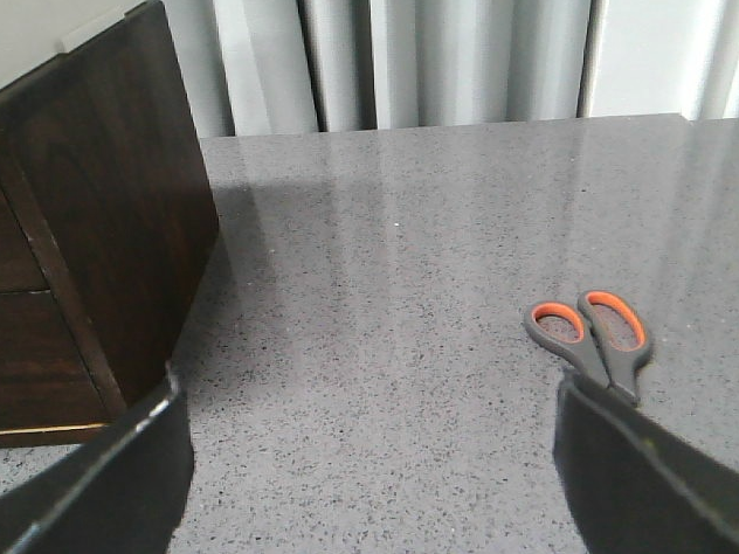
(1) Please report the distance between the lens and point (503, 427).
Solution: about 34.1 centimeters
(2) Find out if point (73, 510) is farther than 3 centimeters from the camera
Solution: yes
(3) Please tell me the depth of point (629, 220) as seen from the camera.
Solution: about 51.7 centimeters
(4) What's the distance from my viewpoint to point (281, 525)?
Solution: about 30.1 centimeters
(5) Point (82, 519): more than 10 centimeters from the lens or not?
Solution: no
